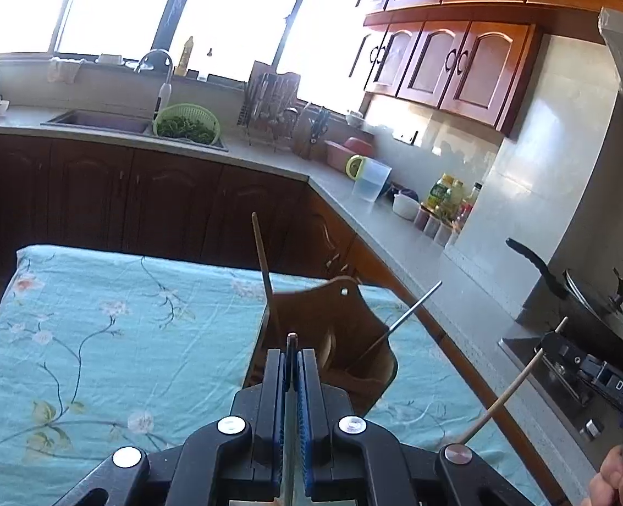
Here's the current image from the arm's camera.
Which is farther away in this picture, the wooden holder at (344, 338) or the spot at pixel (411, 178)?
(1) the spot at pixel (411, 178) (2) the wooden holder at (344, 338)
1
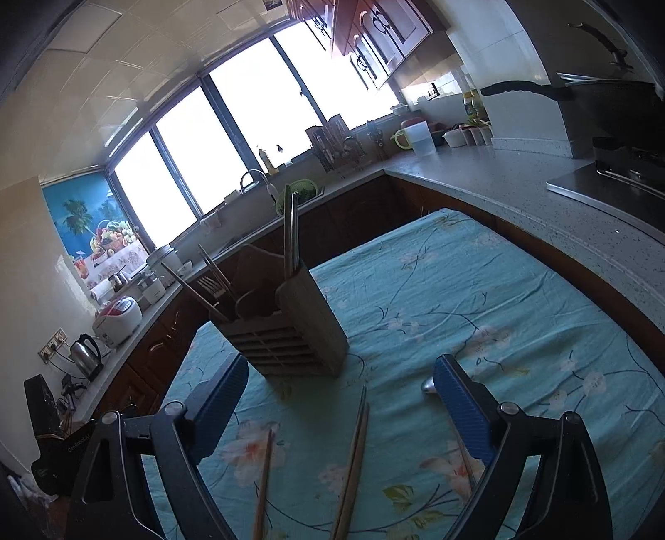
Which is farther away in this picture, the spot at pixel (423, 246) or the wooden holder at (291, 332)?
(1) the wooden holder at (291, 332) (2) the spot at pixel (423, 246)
2
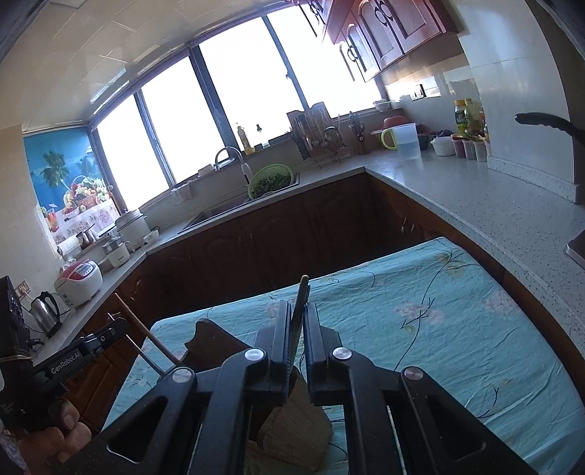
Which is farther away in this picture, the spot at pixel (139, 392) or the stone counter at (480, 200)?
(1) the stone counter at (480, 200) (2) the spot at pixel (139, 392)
1
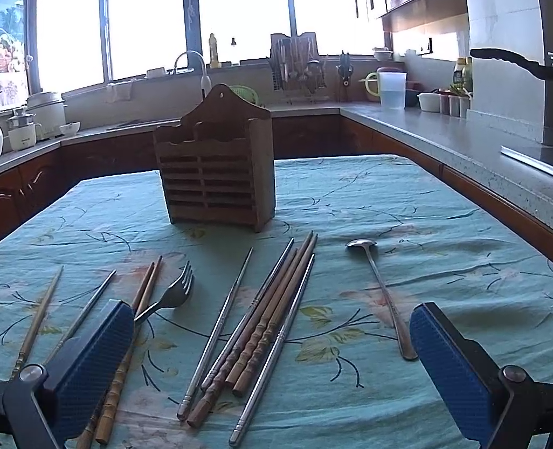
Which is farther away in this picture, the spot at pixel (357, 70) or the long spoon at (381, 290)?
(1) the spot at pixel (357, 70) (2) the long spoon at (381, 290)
1
